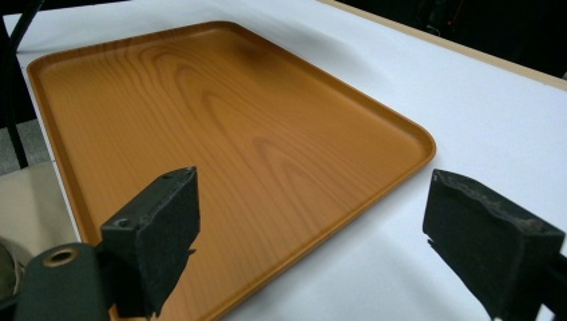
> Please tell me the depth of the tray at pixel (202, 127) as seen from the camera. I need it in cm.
27.2
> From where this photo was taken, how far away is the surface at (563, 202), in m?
0.227
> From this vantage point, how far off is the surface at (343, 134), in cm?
27.2
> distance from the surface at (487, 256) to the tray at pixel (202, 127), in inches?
9.5
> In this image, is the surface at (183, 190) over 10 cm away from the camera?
no
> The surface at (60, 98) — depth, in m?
0.300
